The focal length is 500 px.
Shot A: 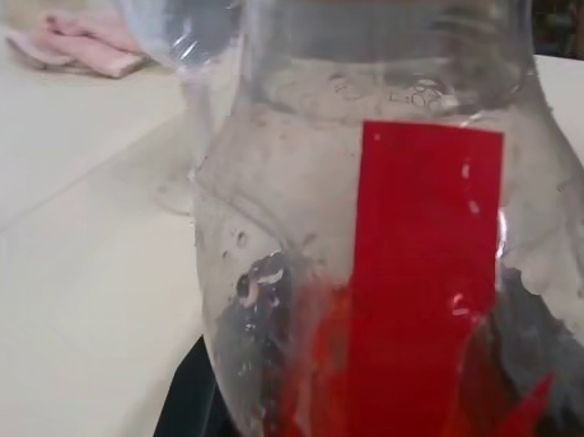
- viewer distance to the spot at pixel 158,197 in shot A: 332 mm
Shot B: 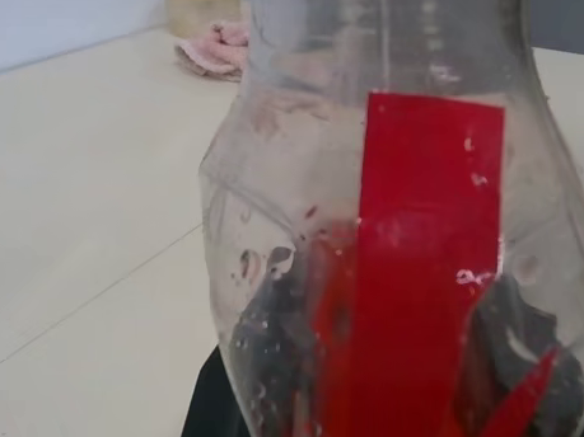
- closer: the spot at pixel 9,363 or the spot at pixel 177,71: The spot at pixel 9,363
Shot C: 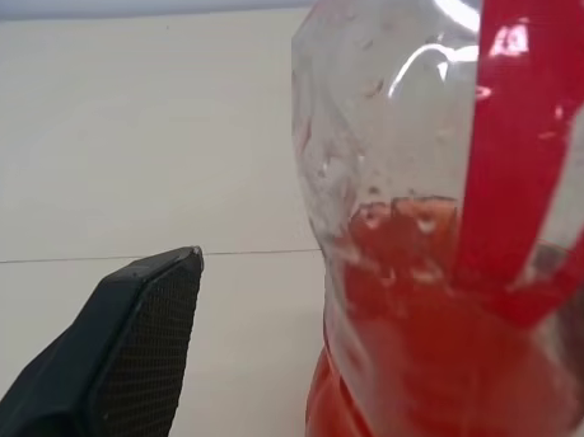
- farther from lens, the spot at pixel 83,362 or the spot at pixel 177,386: The spot at pixel 177,386
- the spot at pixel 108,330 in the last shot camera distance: 67 mm
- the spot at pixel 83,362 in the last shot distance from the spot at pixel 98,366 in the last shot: 2 mm
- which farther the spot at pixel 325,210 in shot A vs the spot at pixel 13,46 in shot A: The spot at pixel 13,46 in shot A
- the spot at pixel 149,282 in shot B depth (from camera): 294 mm
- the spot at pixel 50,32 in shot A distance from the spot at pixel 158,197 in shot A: 316 mm
